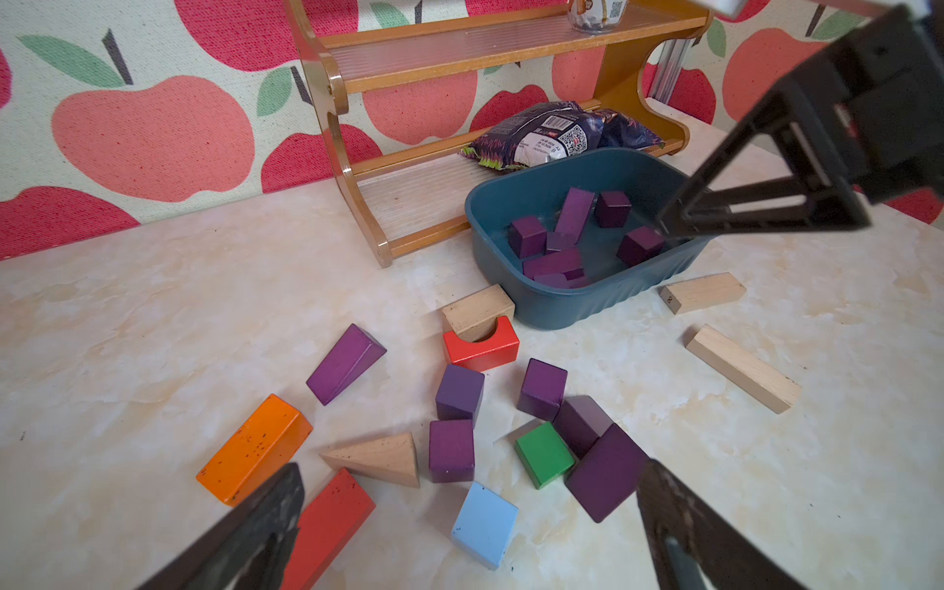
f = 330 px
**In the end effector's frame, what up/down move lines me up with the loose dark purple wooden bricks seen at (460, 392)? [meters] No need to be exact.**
down 0.08 meters

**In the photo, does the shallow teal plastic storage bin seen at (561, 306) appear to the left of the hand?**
no

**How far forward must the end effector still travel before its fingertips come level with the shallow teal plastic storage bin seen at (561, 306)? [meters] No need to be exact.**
0.17 meters

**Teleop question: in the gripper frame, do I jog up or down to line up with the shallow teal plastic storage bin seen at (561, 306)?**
down

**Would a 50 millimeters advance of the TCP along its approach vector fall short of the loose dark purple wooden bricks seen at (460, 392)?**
yes

